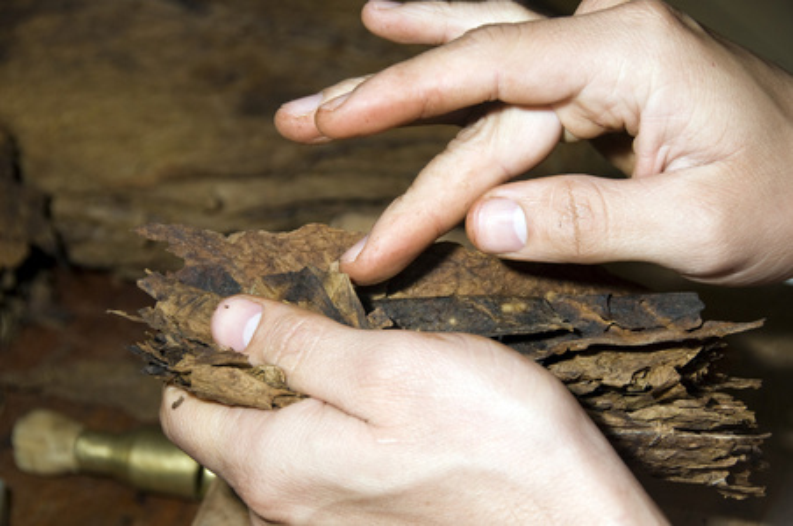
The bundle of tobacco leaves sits 31 centimeters from the camera.
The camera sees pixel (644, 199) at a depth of 29 centimeters.
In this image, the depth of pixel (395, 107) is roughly 30 centimeters.
